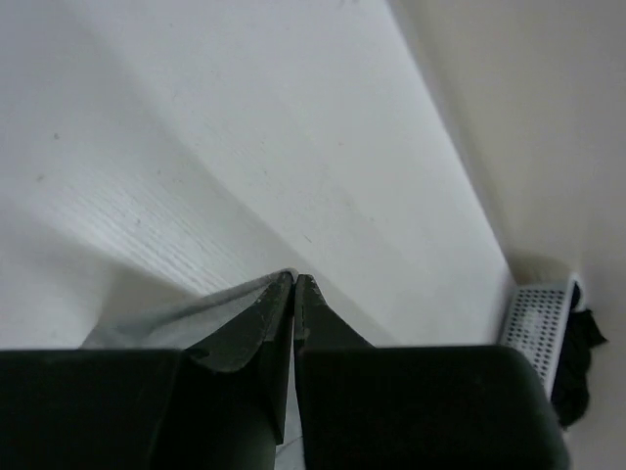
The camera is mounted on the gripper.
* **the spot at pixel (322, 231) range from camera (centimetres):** 36
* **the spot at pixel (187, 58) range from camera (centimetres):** 26
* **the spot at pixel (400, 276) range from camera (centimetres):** 46
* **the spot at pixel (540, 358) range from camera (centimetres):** 64
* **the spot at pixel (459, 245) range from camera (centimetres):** 58
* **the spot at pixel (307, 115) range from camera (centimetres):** 34
